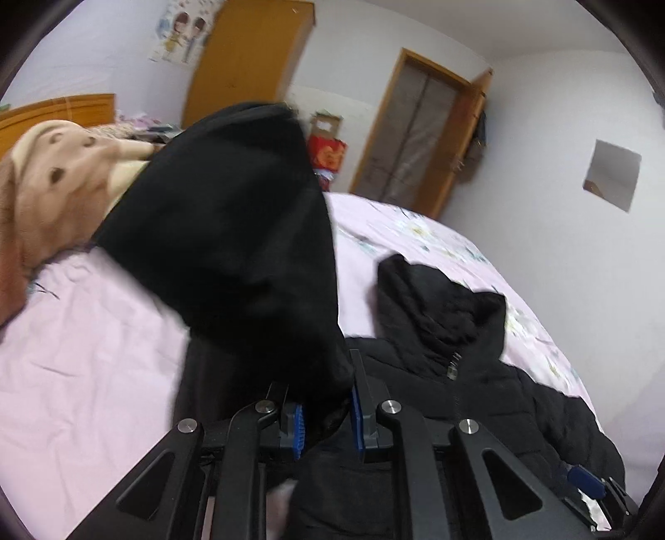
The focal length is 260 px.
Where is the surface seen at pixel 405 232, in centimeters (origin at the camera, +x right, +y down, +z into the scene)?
(28.9, -22.0, 93.5)

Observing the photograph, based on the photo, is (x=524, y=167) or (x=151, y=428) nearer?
(x=151, y=428)

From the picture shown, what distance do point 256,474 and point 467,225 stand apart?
2.413 meters

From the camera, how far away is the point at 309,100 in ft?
6.574

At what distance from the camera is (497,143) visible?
162.3cm

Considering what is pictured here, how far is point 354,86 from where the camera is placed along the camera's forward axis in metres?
1.941

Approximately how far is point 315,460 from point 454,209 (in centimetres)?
259.3

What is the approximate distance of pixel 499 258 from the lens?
1.564 m

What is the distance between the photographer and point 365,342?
0.360 meters

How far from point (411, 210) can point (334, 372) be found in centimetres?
317.5

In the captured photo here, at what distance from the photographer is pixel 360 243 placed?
70.0 cm

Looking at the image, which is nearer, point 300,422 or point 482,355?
point 300,422

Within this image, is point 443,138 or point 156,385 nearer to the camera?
point 156,385

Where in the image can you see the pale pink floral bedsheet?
(83, 366)

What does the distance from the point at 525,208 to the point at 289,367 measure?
196.0cm

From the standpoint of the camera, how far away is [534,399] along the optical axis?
336 mm

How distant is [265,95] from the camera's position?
1.581 metres

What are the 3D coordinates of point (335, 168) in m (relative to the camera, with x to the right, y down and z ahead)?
(0.056, -1.197, 2.309)
